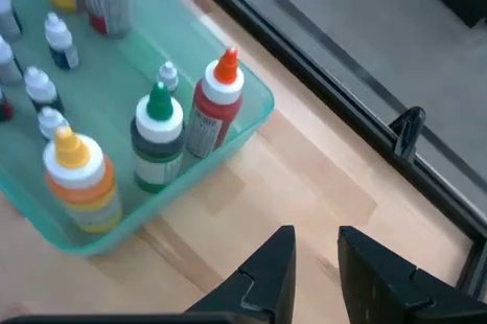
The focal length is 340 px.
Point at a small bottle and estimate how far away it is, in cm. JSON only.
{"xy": [59, 36], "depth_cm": 25.4}
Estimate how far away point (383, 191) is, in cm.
36.6
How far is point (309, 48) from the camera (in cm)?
171.5
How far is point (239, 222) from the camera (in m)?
0.30
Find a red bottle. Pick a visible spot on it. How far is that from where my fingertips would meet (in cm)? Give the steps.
Where the fingertips would meet: at (325, 245), depth ≈ 10.9 cm
Red bottle: at (216, 98), depth ≈ 22.7 cm
Ahead = object depth - fingertip depth = 22.7 - 10.9 = 11.8 cm
Right of the fingertips ≈ -6.1 cm
Down from the fingertips ≈ -7.8 cm
Total distance = sqrt(ahead^2 + right^2 + down^2) = sqrt(11.8^2 + (-6.1)^2 + (-7.8)^2) = 15.4 cm
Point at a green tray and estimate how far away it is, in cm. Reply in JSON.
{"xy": [102, 88], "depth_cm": 29.6}
